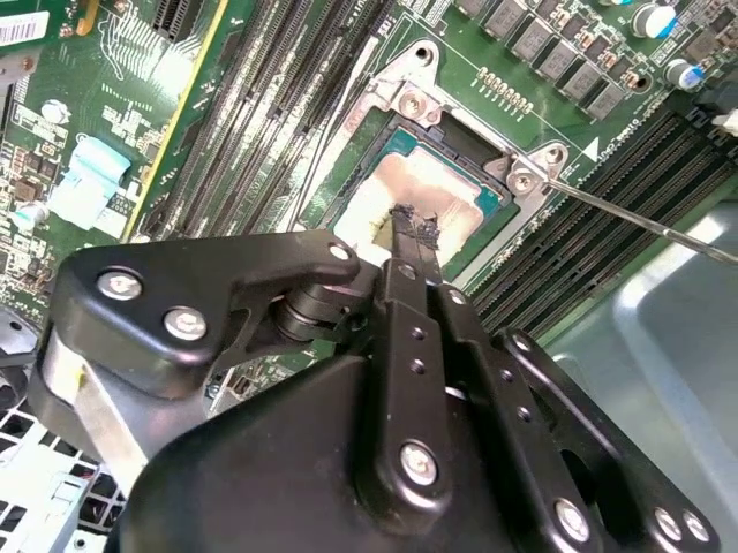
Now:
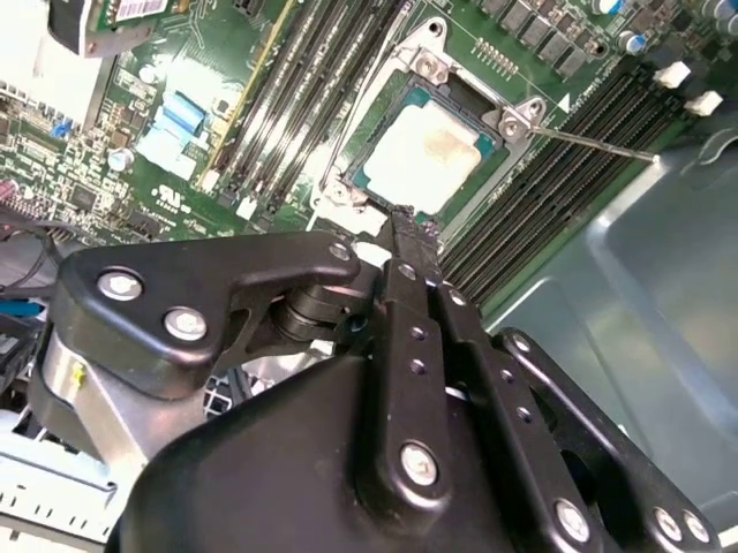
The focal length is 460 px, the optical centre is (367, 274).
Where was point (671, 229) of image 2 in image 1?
[732, 317]
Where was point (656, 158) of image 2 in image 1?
[708, 216]
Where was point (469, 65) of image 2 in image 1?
[469, 101]
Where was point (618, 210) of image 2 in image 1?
[656, 277]
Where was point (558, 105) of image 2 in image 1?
[584, 152]
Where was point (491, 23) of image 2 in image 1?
[498, 48]
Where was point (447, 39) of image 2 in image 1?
[440, 69]
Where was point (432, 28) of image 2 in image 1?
[420, 54]
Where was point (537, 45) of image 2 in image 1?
[559, 77]
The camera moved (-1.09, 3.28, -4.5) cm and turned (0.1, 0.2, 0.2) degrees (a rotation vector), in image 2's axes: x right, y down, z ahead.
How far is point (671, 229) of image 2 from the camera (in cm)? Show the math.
In image 1: (732, 317)
Lens distortion: small
Corrected for the turn = (732, 317) rotated by (-0.1, -0.2, -0.2) degrees = (730, 316)
Parallax in y = 316 - 229 = 87 px
Pixels from centre = 316 - 274 = 42 px
Depth = (focal length * move down - pixels from centre * move ahead) / parallax = (460 * 3.28 - 42 * (-4.5)) / 87 = (1508.8 - (-189)) / 87 = 1697.8 / 87 = 19.5 cm
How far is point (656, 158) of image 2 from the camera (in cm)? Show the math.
In image 1: (708, 216)
Lens distortion: small
Corrected for the turn = (708, 216) rotated by (-0.1, -0.2, -0.2) degrees = (705, 216)
Parallax in y = 216 - 158 = 58 px
Pixels from centre = 216 - 274 = -58 px
Depth = (focal length * move down - pixels from centre * move ahead) / parallax = (460 * 3.28 - (-58) * (-4.5)) / 58 = (1508.8 - 261) / 58 = 1247.8 / 58 = 21.5 cm
